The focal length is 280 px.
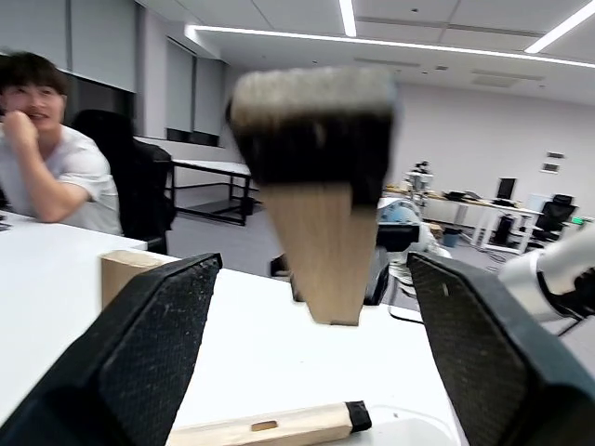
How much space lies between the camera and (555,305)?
276 millimetres

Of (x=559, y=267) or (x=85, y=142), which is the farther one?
(x=85, y=142)

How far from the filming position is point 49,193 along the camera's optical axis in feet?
2.608

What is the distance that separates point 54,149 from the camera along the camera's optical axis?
87.2 cm

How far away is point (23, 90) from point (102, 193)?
334 millimetres

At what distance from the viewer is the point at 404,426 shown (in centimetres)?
35.3

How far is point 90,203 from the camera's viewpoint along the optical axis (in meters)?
0.926

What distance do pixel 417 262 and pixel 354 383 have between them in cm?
37.7

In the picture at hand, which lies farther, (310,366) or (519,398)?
(310,366)

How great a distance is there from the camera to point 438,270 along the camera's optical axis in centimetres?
7.8

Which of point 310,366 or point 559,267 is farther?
point 310,366

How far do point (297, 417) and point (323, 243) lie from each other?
0.965 ft

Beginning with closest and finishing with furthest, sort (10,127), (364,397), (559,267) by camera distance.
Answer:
(559,267), (364,397), (10,127)

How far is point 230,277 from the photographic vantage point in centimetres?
65.8

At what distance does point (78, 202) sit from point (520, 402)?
1.107 metres

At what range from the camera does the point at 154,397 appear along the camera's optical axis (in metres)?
0.061

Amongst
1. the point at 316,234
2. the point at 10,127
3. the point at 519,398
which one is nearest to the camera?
the point at 519,398

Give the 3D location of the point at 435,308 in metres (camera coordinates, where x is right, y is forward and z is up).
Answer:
(0.036, 0.079, -0.019)

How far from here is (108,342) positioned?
0.052 metres

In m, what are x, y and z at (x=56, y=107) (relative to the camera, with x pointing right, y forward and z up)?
(-0.743, 0.832, 0.398)

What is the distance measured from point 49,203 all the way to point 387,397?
990mm

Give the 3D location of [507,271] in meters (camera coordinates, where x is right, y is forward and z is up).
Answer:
(0.227, 0.319, -0.035)

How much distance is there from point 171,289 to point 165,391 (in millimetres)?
23
